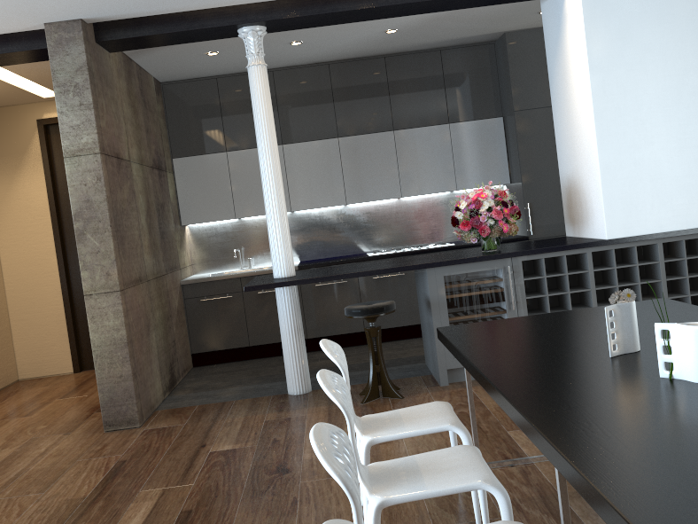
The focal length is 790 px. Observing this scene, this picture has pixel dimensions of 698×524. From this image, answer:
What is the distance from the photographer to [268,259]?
28.9ft

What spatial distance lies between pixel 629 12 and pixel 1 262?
6772 mm

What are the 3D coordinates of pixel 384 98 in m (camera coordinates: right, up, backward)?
(0.38, 1.74, -8.37)

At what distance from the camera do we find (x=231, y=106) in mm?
8334

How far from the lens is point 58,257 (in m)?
8.61

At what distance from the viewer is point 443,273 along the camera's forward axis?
585 centimetres

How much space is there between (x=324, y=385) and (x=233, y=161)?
6056mm

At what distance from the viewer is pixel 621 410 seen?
2197 mm

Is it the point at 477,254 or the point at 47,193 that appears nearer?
the point at 477,254

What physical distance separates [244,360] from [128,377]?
7.84ft

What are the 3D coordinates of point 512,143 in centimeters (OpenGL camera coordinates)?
(171, 124, -823)

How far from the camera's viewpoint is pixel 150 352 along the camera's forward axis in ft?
20.9

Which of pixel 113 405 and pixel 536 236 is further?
pixel 536 236

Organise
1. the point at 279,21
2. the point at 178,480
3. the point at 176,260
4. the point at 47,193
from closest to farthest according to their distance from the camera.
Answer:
the point at 178,480 < the point at 279,21 < the point at 176,260 < the point at 47,193

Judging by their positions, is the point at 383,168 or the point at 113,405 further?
the point at 383,168

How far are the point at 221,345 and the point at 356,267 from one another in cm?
238

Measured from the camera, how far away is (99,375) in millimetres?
5767

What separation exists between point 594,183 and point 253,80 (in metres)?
2.73

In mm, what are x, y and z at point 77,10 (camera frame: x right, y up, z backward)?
(-1874, 1736, -5404)

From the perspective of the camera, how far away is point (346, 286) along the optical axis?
8.06 metres

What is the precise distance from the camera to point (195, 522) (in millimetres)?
3762

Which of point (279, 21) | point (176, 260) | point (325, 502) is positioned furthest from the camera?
point (176, 260)

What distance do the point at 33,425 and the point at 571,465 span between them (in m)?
5.52
